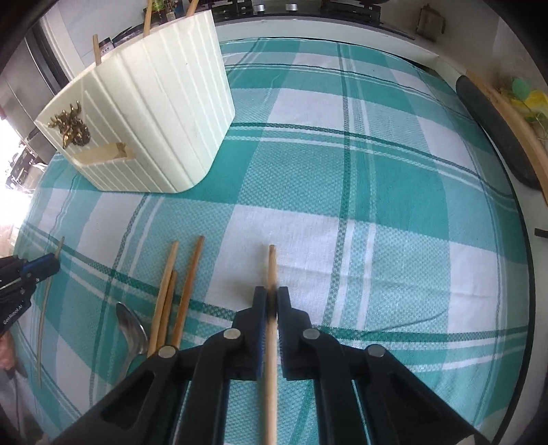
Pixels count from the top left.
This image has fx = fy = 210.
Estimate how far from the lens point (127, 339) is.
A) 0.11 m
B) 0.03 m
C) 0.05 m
A
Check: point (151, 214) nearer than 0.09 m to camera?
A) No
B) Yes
A
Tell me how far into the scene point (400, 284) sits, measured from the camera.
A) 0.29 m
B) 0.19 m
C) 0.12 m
C
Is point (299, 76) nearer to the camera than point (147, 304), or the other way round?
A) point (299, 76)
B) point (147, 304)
B
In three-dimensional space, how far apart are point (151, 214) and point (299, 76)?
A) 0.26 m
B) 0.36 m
A
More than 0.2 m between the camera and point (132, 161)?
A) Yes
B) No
B
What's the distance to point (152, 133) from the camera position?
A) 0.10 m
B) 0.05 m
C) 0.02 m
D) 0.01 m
A
